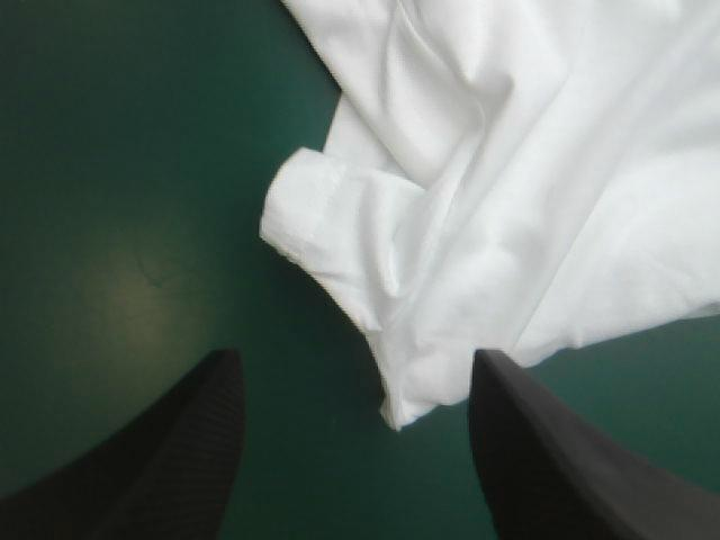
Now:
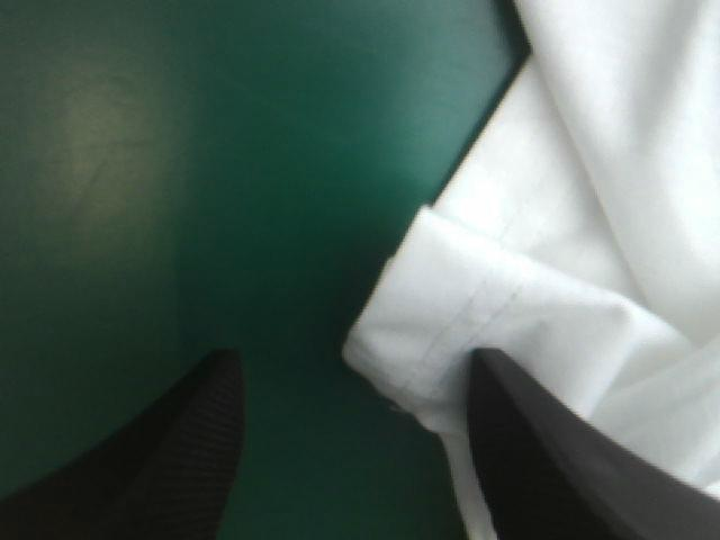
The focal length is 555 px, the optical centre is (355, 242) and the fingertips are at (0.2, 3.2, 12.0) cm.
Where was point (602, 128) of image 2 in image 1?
[367, 100]
